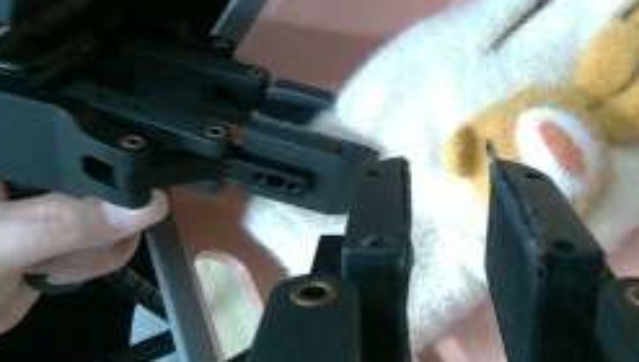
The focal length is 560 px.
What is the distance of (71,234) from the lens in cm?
18.6

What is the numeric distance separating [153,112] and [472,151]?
0.298 feet

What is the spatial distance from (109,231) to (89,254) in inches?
1.48

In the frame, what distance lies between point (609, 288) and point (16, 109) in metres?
0.150

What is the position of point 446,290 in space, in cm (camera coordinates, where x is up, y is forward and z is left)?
(-3.3, 16.6, -3.8)

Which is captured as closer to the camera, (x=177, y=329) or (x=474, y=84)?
(x=474, y=84)

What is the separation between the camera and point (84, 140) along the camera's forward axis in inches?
6.13

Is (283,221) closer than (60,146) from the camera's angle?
No

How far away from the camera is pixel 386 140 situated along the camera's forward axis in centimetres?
17.4

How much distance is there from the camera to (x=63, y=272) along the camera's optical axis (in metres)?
0.223

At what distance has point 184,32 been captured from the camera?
210 mm

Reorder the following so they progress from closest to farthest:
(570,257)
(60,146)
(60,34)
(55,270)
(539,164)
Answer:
(570,257) → (539,164) → (60,146) → (60,34) → (55,270)

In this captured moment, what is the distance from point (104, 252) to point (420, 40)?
0.138m

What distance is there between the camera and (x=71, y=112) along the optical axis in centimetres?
15.6

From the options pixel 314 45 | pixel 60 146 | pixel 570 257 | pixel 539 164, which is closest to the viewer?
pixel 570 257

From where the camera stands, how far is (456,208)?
16.1cm

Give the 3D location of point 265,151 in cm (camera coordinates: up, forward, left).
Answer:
(0.9, 16.8, 1.5)

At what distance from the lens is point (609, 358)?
2.28 inches

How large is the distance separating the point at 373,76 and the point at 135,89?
83 mm

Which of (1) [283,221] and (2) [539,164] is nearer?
(2) [539,164]

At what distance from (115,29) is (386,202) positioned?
0.146 m

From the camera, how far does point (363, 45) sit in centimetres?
26.3

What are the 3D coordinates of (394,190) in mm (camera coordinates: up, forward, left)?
(-1, 92, -13)
